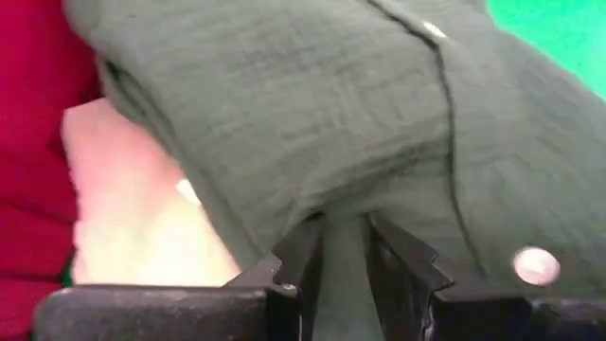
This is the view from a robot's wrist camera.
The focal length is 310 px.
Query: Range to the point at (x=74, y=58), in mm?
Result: approx. 158 mm
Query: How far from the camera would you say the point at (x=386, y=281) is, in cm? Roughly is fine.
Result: approx. 8 cm
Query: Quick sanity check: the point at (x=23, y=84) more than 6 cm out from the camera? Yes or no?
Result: yes
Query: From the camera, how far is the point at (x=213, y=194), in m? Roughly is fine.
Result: approx. 0.12 m
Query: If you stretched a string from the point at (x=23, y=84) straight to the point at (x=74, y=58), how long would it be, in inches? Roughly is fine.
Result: approx. 1 in
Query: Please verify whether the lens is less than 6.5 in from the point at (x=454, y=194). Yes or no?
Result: yes
